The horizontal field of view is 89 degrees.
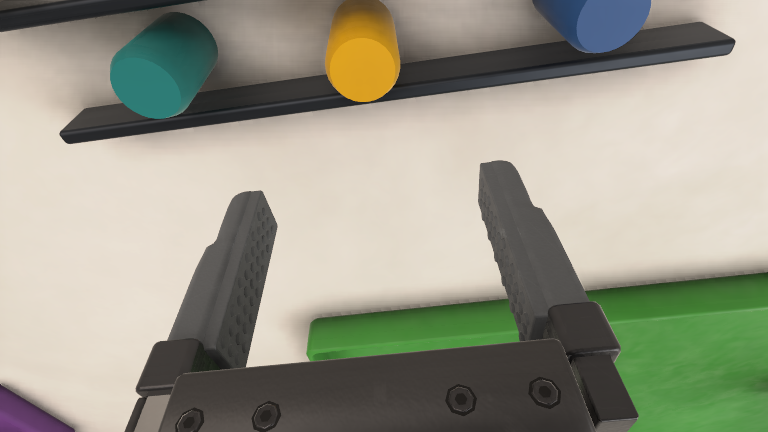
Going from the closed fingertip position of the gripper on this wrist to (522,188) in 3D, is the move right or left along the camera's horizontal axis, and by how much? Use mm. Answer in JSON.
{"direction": "right", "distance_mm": 43}

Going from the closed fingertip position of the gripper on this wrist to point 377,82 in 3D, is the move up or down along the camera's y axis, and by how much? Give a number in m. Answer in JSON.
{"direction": "up", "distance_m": 0.064}

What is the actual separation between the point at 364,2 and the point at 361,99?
0.195 feet

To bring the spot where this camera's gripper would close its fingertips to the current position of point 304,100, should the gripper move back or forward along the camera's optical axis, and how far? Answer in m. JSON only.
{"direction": "forward", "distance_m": 0.114}

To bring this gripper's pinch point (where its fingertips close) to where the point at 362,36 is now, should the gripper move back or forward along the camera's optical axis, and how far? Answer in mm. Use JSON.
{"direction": "forward", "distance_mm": 63}

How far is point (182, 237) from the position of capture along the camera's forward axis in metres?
0.37

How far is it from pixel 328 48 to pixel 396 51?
0.115ft

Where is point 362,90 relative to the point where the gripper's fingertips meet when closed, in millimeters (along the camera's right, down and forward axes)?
(-8, -61, 81)

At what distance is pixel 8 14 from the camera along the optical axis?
205 millimetres

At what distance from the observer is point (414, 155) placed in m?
0.32

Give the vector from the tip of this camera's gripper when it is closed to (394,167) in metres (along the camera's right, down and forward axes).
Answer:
(0.012, -0.033, 0.194)

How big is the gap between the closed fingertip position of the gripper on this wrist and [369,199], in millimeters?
217

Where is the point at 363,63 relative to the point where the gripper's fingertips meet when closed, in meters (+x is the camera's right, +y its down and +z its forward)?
(-0.007, -0.071, 0.071)

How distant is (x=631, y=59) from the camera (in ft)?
0.76

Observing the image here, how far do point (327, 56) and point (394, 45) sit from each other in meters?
0.04

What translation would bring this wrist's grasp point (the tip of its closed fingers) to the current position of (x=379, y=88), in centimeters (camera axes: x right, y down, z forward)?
(0.1, -6.2, 8.1)

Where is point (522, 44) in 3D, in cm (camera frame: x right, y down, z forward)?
(9.1, -11.3, 25.9)

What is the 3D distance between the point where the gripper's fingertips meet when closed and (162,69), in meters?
0.15

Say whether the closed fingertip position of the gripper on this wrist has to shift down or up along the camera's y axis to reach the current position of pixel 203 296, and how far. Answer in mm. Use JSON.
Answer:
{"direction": "down", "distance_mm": 26}

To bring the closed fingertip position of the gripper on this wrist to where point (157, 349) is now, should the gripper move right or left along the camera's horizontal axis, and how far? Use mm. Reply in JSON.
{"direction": "left", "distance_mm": 45}
